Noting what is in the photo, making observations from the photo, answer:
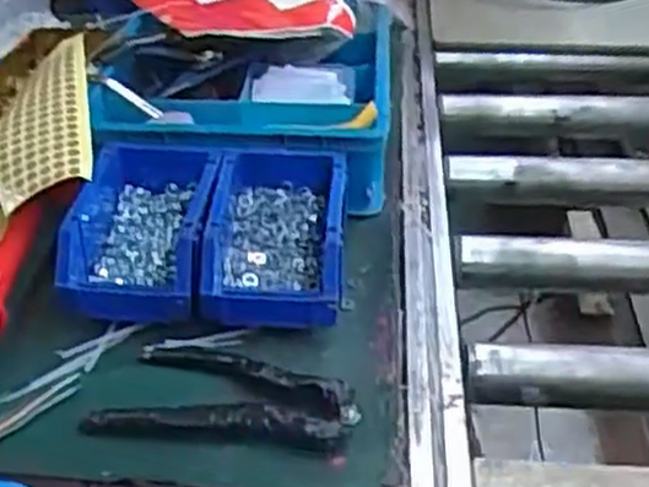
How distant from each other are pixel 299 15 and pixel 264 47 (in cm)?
7.4

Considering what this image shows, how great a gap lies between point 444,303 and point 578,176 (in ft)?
1.042

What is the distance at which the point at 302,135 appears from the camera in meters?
0.786

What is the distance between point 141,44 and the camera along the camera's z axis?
92.3 centimetres

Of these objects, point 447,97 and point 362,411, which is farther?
point 447,97

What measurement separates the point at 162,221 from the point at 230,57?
8.79 inches

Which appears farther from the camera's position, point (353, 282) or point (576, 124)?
point (576, 124)

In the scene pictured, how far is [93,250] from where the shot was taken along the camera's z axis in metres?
0.746

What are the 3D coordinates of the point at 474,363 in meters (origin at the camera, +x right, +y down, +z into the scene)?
(0.116, 0.094, 0.727)

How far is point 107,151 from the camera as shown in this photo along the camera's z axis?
812mm

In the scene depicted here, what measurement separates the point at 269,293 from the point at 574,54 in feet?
2.320

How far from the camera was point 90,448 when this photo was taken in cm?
58.9

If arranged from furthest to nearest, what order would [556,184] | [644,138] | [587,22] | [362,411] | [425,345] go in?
[587,22], [644,138], [556,184], [425,345], [362,411]

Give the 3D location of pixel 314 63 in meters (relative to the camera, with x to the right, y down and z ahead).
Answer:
(-0.010, -0.182, 0.930)

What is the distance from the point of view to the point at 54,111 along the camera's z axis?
0.809m

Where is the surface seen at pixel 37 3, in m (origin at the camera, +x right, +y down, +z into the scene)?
(-0.355, -0.297, 1.123)

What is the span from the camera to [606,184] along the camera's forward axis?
98.3cm

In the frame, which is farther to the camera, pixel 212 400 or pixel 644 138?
pixel 644 138

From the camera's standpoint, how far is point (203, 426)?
0.599 m

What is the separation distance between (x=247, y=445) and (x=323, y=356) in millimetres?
105

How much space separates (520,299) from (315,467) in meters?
0.719

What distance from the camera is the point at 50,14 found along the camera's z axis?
1064 mm

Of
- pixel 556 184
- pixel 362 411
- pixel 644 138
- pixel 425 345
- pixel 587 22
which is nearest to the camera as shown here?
pixel 362 411
